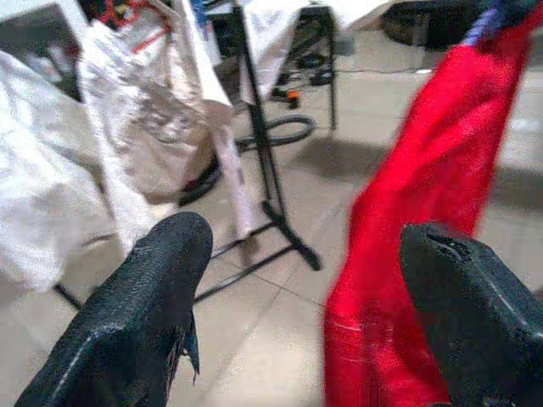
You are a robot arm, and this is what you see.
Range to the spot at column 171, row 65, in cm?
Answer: Approximately 68.4 cm.
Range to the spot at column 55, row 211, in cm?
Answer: Approximately 66.2 cm.
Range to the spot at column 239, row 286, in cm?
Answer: Approximately 110.4 cm.
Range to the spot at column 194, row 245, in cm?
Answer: Approximately 8.7 cm.
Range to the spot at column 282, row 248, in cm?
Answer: Approximately 118.8 cm.
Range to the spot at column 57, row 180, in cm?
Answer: Approximately 66.9 cm.
